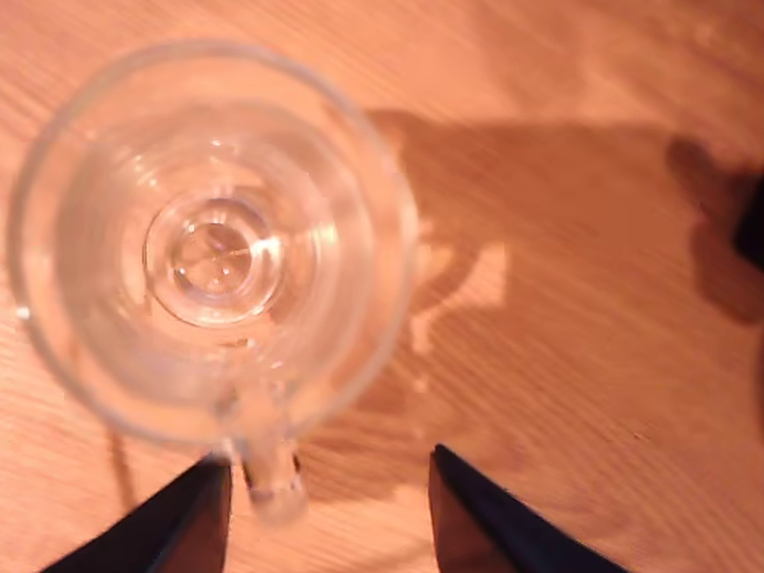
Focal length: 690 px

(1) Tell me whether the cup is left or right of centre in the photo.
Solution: left
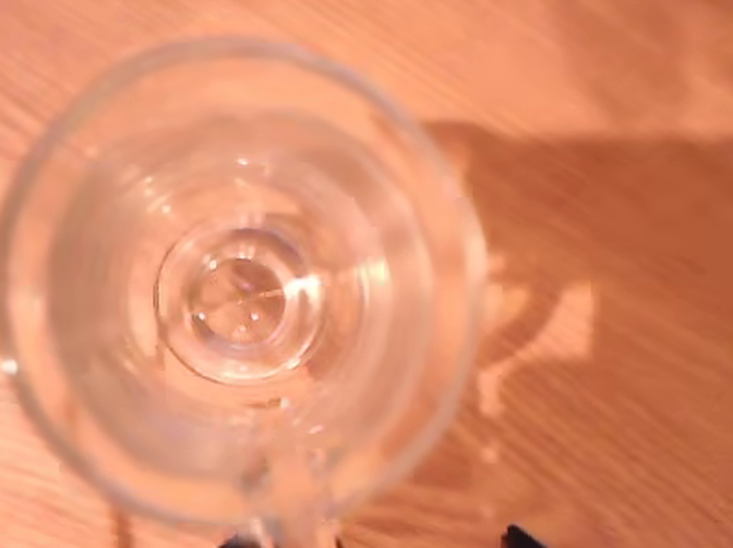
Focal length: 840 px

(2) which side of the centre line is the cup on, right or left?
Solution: left
